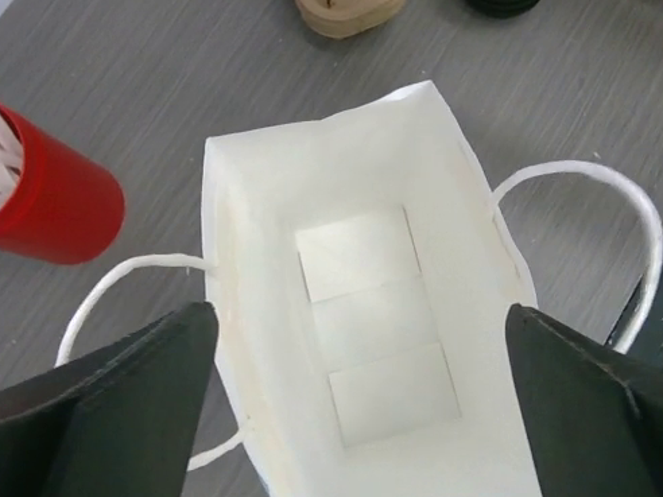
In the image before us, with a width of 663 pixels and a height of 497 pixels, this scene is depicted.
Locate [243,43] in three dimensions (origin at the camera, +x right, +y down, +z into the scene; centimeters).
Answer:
(-9.1, -21.3, 55.7)

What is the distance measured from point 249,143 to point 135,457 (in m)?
0.186

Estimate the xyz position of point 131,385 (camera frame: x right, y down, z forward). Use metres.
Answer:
(-0.036, 0.025, 0.098)

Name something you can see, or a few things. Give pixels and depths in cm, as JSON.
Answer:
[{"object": "red cup", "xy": [47, 198], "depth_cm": 41.8}, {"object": "bag", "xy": [243, 232], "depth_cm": 31.2}]

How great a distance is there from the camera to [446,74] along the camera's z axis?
53.6 cm

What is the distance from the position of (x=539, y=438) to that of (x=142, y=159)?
50.5 centimetres

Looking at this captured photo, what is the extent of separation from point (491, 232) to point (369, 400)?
283mm

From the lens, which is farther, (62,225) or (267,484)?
(62,225)

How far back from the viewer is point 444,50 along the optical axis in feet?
1.773

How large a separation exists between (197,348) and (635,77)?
558mm

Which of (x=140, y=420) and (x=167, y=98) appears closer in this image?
(x=140, y=420)

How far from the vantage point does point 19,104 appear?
1.846 ft

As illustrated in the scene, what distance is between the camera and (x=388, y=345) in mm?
497

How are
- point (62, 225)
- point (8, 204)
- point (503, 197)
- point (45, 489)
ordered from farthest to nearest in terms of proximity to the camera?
point (503, 197) → point (62, 225) → point (8, 204) → point (45, 489)

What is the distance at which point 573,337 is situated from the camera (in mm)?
109

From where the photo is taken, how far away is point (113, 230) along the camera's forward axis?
525 millimetres

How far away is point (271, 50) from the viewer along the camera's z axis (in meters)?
0.553

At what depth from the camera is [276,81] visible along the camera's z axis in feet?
1.796
